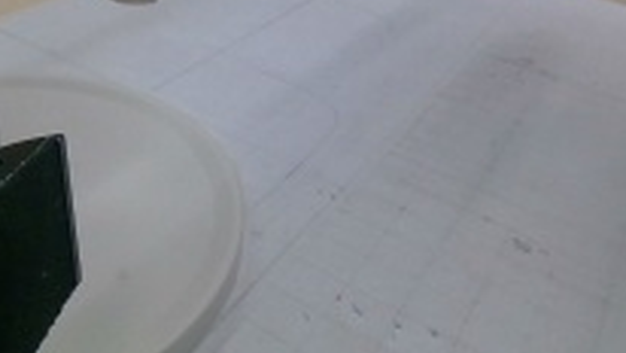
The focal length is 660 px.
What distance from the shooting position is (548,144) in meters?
0.386

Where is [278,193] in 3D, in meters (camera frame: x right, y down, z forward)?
(-0.017, 0.008, 0.316)

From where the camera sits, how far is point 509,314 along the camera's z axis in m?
0.274

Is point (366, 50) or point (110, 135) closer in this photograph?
point (110, 135)

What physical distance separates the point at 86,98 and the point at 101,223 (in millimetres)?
99

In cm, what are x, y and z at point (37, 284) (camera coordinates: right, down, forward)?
(-3.5, 1.4, 8.4)

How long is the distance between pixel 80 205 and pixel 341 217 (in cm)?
11.6

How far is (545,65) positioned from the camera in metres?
0.474

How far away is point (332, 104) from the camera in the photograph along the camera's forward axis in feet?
1.282

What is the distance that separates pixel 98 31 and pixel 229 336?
264mm

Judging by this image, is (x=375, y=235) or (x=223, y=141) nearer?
(x=375, y=235)

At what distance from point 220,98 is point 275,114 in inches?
1.35

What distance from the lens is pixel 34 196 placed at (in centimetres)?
8.2

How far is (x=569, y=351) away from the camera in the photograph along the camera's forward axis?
26.2cm

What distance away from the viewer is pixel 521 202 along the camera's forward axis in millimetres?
336

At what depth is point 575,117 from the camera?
417mm

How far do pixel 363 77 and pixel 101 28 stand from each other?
177 millimetres

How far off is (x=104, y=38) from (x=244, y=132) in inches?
5.36

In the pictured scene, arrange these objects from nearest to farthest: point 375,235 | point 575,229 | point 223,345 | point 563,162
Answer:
point 223,345, point 375,235, point 575,229, point 563,162

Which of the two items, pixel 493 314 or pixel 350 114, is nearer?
pixel 493 314

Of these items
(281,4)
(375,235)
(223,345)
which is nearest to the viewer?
(223,345)

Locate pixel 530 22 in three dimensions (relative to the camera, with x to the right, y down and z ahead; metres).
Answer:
(0.180, -0.128, 0.542)

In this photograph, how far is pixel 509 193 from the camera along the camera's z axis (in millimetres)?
341
